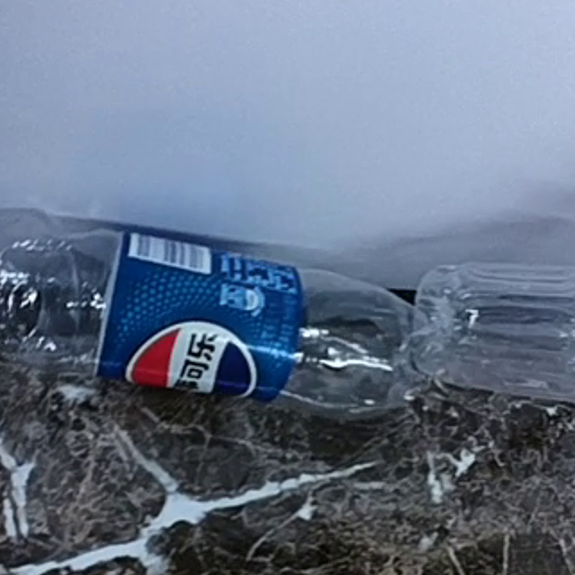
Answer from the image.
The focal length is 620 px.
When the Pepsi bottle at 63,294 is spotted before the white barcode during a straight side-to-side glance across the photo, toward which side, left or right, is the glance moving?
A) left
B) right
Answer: B
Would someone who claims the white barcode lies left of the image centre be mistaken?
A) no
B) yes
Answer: A
